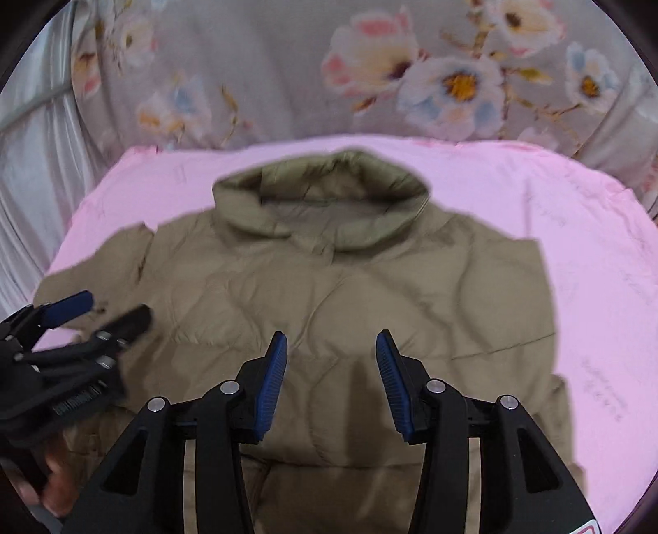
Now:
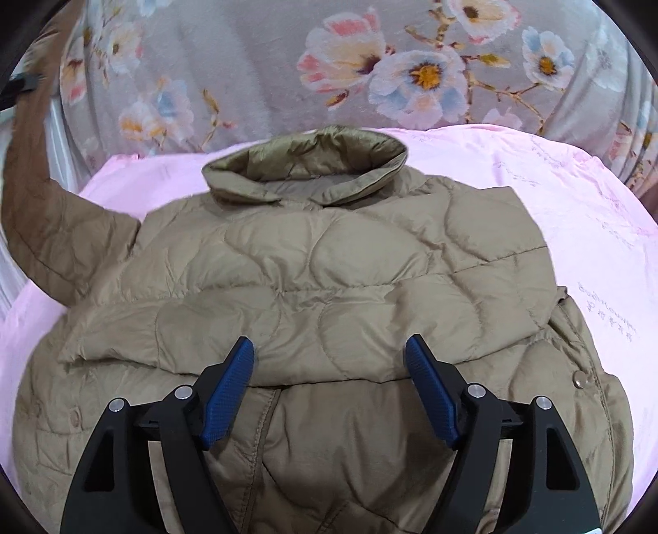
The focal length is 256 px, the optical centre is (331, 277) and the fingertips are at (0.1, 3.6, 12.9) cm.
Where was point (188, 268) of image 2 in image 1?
[190, 314]
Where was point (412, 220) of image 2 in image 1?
[421, 289]
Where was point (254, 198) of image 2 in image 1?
[263, 232]
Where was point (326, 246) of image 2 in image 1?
[327, 312]
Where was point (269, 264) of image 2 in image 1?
[268, 327]
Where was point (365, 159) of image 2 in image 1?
[384, 193]
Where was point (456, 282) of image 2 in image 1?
[451, 372]
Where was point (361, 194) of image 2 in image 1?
[375, 243]
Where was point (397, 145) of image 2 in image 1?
[418, 184]
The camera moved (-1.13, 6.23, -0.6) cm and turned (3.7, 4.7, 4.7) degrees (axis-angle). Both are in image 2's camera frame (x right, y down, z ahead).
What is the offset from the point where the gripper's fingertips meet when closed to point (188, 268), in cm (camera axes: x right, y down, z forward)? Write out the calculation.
Match in image 1: (190, 314)
Lens distortion: too large to triangulate
Estimated depth ~ 19.9 cm
Right of the camera ~ -12.6 cm
Down from the camera ~ -0.8 cm
Offset = (right, down, depth) - fingertips = (-12.6, -0.8, 19.9) - (0.1, 3.6, 12.9) = (-12.7, -4.4, 7.0) cm
If I closed now, would that point be between the fingertips? no
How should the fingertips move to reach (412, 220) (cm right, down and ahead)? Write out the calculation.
Match in image 1: (421, 289)
Lens distortion: small
Corrected for the turn = (421, 289) rotated by (-3.7, -4.7, -4.7) degrees = (400, 299)
Disparity in y = 299 - 220 = 79 px
Pixels from centre = 299 - 277 = 22 px
Depth = (focal length * move down - pixels from centre * move ahead) / disparity = (256 * 6.23 - 22 * (-0.6)) / 79 = (1594.88 - (-13.2)) / 79 = 1608.08 / 79 = 20.4 cm
Right of the camera ~ 6.8 cm
Down from the camera ~ -4.8 cm
Offset = (right, down, depth) - fingertips = (6.8, -4.8, 20.4) - (0.1, 3.6, 12.9) = (6.7, -8.4, 7.5) cm
If I closed now, would that point be between the fingertips? no
